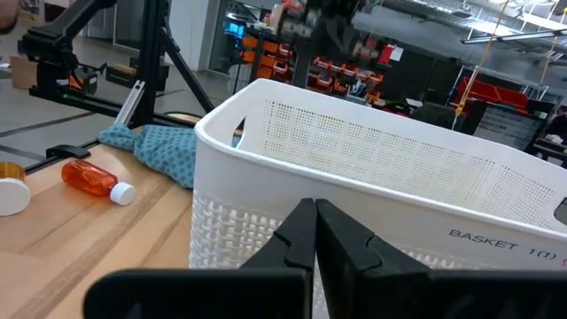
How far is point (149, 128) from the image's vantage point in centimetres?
57.8

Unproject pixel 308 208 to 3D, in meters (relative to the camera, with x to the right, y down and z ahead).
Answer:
(0.008, 0.016, 0.092)

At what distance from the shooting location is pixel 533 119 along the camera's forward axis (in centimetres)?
211.0

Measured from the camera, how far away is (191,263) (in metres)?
0.13

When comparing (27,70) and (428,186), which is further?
(27,70)

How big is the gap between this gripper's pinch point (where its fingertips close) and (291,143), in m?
0.28

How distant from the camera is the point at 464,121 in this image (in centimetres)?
232.5

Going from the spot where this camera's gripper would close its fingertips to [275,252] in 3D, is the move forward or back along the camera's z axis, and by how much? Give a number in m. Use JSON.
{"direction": "back", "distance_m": 0.045}

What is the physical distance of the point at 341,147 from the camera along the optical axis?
393 mm

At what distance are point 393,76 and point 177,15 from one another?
3366 mm

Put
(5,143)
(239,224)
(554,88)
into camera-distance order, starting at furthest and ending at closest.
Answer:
(554,88) → (5,143) → (239,224)

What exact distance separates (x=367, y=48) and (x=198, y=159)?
45.5cm

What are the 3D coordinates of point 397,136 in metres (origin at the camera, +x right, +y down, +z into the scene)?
(0.152, -0.032, 0.388)

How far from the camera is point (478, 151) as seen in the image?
1.279 ft

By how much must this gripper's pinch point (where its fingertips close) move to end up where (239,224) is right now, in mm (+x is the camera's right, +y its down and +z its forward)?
(-28, 6, 2)

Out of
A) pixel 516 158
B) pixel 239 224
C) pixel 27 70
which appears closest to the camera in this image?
pixel 239 224

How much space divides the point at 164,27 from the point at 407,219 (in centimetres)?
69.3

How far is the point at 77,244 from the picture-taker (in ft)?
1.04

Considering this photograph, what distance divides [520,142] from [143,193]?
8.753 ft

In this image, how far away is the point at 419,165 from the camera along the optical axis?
0.40 m

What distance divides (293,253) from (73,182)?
449 millimetres

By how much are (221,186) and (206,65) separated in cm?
502.8

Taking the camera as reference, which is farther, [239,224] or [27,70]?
[27,70]

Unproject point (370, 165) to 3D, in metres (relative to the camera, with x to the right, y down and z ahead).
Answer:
(0.120, 0.007, 0.400)

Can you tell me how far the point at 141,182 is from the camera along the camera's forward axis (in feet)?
1.53

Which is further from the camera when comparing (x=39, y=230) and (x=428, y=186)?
(x=428, y=186)

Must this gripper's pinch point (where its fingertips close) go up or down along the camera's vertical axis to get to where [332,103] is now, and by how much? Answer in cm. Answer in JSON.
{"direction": "up", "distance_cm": 9.3}
